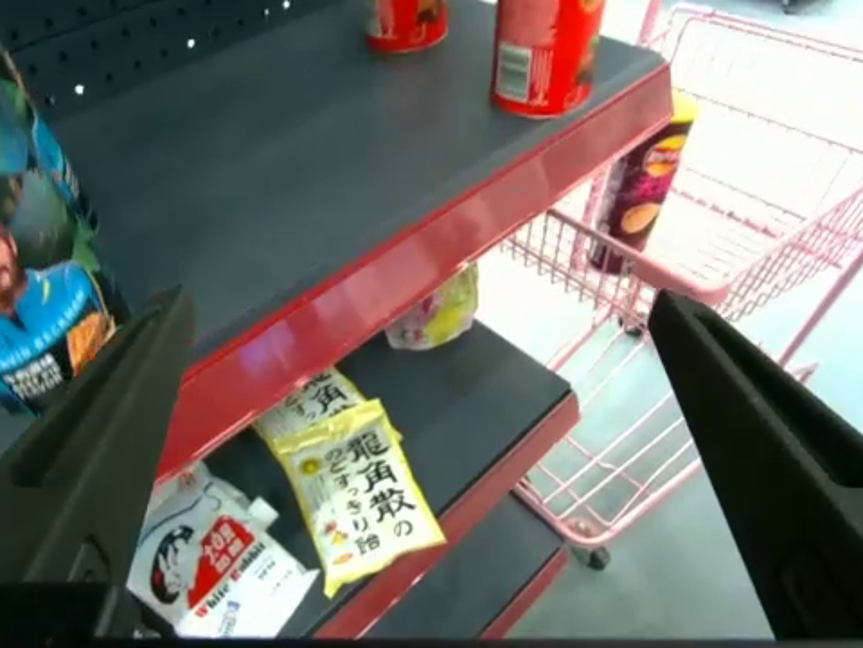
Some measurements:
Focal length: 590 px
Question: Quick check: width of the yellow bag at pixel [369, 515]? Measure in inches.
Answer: 4.8 inches

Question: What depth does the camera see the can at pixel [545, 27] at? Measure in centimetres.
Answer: 34.1 centimetres

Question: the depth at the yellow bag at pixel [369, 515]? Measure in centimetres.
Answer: 62.5 centimetres

